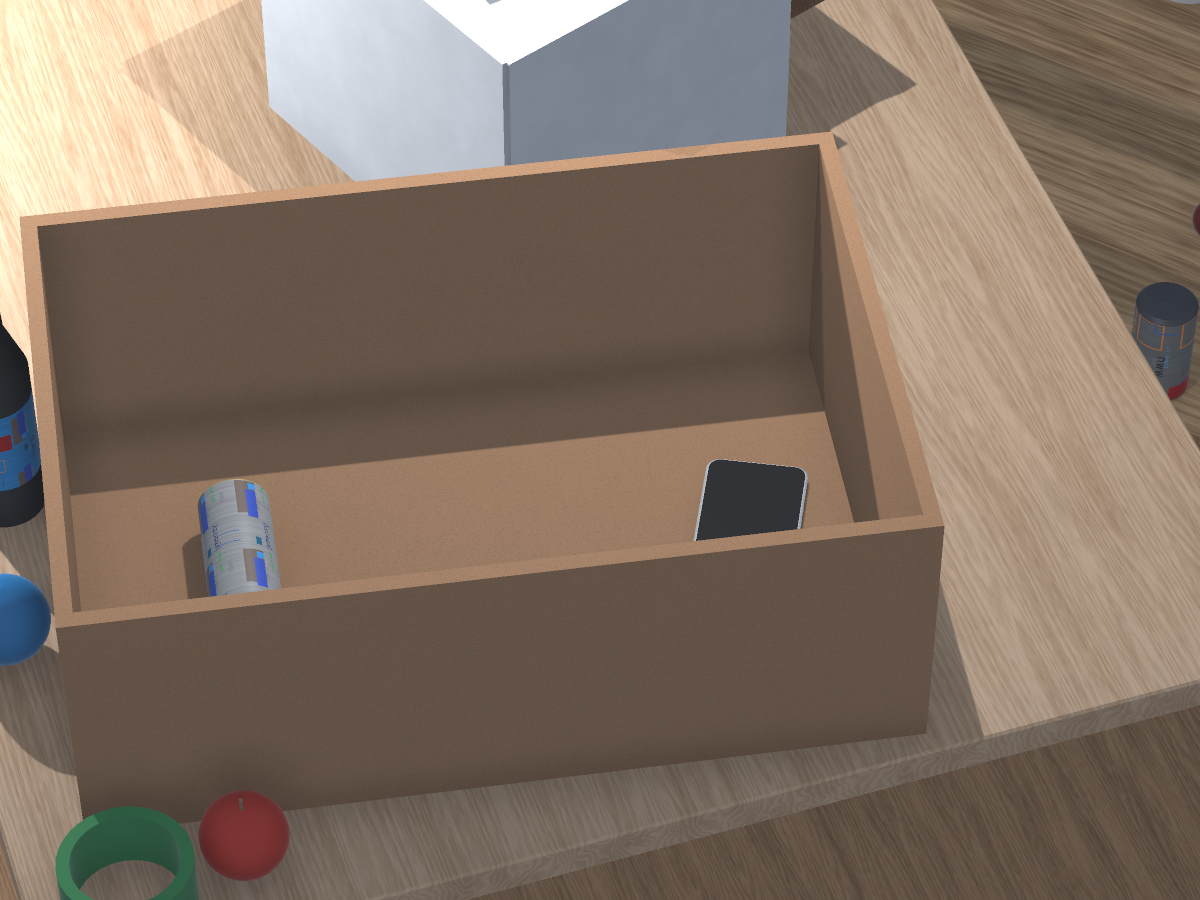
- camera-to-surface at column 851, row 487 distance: 3.2 m
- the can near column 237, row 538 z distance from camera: 3.1 m
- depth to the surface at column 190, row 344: 3.2 m
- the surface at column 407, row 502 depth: 3.2 m
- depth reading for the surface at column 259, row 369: 3.2 m
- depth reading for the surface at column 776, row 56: 3.4 m
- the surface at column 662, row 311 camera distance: 3.2 m
